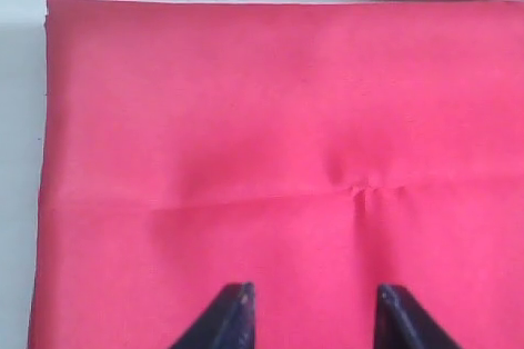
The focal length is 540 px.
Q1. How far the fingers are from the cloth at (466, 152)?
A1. Around 264 mm to the cloth at (466, 152).

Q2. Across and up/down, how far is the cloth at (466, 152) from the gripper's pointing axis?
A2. It's 98 mm to the right and 39 mm down in the gripper's frame.

